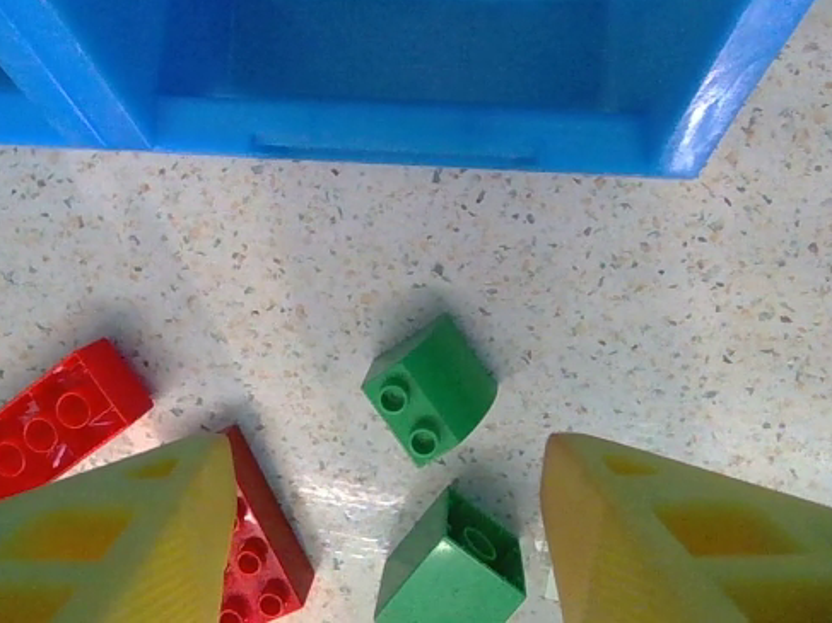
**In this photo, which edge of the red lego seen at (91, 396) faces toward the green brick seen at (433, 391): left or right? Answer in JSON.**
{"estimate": "right"}

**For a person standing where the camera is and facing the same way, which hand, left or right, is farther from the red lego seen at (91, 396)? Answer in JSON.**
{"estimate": "right"}

